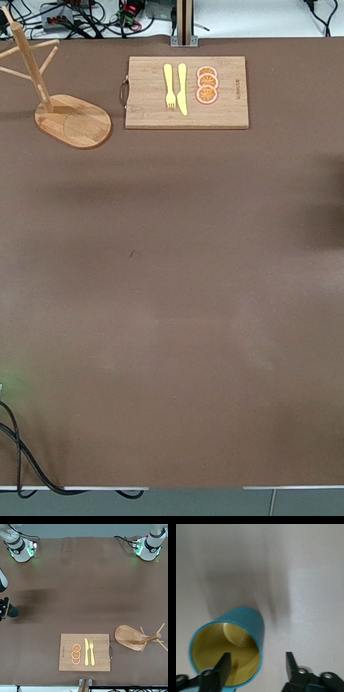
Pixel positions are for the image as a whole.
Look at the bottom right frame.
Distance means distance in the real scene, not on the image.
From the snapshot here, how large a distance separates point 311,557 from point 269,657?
0.184 meters

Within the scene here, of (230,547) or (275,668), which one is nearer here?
(230,547)

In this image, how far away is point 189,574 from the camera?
0.229 meters

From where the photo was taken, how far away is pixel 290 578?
0.702ft

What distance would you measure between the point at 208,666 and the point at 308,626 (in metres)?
0.161

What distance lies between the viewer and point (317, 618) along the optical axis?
0.222 meters

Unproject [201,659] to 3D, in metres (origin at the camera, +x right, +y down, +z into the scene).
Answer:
(-0.069, 0.061, 0.163)

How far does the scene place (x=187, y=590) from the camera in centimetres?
23.4

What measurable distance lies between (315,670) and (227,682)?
0.545 feet

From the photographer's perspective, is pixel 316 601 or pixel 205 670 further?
pixel 316 601

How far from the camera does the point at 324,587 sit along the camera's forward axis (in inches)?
8.32

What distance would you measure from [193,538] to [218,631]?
0.501 feet

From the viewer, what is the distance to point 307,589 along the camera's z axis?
215mm

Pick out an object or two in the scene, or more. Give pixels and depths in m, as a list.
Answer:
- cup (248, 620): 0.163 m

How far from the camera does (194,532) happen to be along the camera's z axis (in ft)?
0.707

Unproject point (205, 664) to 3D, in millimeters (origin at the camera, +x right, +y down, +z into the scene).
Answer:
(-64, 67, 163)

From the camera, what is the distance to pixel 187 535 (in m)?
0.217

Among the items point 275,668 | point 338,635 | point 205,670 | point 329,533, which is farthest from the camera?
point 275,668
